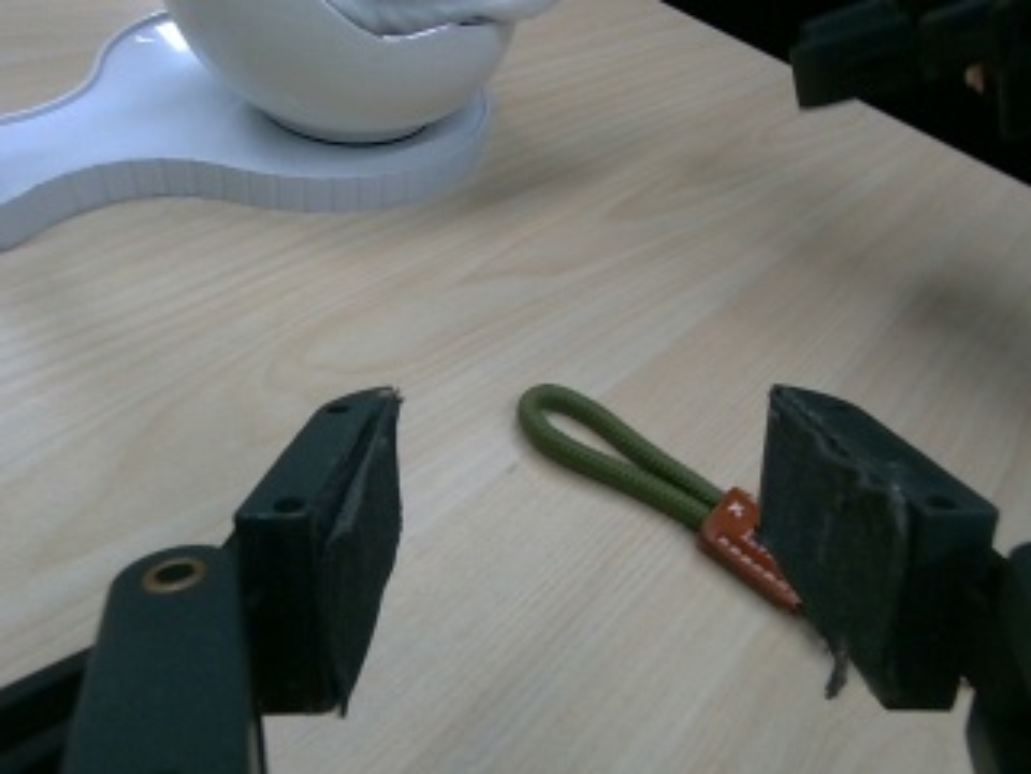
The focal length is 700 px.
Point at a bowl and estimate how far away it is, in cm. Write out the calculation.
Position in the image: (349, 85)
Edges: (198, 55), (479, 89)
Apparent span = √((479 − 198)² + (89 − 55)²) = 283 px
Physical span ≈ 10.2 cm
Distance from the camera = focal length × physical span ÷ apparent span = 700 × 10.2 ÷ 283 = 25.2 cm
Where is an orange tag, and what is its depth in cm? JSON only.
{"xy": [729, 543], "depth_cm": 19.5}
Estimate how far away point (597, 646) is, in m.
0.176
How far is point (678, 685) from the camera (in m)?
0.173
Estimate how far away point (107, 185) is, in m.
0.247
